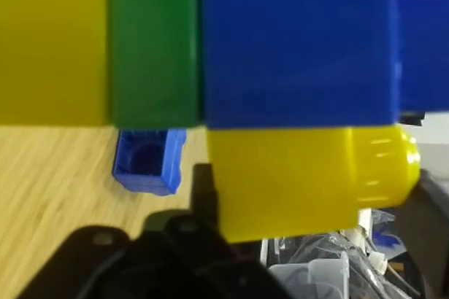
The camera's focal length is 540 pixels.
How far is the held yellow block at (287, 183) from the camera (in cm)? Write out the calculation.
Physical span: about 5.7 cm
Endpoints: (216, 186), (418, 179)
Span in the image = sqrt((418 - 216)^2 + (186 - 179)^2) = 202 px
Distance from the camera = focal length * physical span / span in the image = 540 * 5.7 / 202 = 15.2 cm
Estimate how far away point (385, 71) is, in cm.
10.8
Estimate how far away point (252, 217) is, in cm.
14.2
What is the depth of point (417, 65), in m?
0.113
